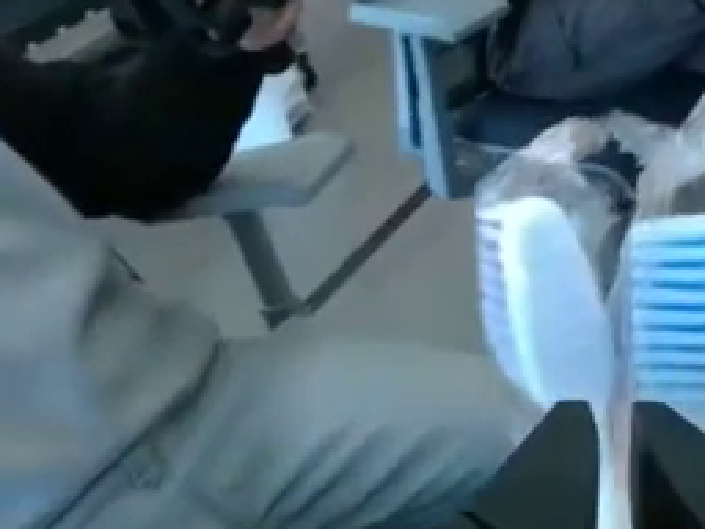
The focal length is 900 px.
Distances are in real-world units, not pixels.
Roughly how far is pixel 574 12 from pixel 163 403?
800 mm

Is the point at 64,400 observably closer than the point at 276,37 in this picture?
No

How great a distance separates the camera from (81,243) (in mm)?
820

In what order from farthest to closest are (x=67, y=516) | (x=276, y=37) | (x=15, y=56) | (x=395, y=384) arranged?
1. (x=15, y=56)
2. (x=395, y=384)
3. (x=67, y=516)
4. (x=276, y=37)

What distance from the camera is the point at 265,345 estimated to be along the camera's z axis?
2.778 ft

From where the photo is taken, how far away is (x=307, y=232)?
2.530 metres

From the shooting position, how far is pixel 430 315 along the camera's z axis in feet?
6.492

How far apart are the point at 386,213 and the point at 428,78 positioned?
1.084 meters

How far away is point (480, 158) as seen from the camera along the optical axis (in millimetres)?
1442

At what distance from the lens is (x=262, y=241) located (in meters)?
1.017

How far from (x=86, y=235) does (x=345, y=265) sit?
1.460 metres

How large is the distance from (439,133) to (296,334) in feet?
2.153

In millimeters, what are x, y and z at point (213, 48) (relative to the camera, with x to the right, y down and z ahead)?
(-85, -138, 603)

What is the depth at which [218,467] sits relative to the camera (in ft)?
2.482

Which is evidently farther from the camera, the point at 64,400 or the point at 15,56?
the point at 15,56

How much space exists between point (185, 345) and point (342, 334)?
139 millimetres

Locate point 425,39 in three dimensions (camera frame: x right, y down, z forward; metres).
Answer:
(0.112, -0.332, 1.334)

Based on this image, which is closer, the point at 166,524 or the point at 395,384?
the point at 166,524

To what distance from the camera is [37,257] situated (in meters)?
0.774

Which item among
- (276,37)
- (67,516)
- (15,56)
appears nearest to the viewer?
(276,37)

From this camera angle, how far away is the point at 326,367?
80.6cm

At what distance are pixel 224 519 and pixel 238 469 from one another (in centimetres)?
4.0

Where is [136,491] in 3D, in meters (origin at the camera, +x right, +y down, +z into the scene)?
(-0.163, 0.177, 0.735)
